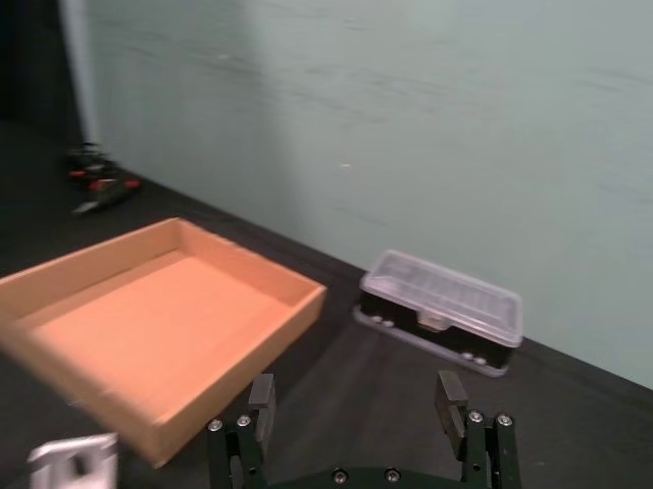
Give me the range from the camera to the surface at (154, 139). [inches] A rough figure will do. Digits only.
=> 40
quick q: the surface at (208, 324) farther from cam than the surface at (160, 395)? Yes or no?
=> yes
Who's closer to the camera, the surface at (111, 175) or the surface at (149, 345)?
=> surface at (149, 345)
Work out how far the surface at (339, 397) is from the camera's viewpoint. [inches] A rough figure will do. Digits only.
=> 13
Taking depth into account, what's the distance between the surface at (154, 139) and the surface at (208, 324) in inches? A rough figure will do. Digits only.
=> 31
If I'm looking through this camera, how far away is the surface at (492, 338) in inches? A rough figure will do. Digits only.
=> 15
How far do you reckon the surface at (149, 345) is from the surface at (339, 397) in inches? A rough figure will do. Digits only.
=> 7
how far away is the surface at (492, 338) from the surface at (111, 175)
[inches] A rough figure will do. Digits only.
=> 21
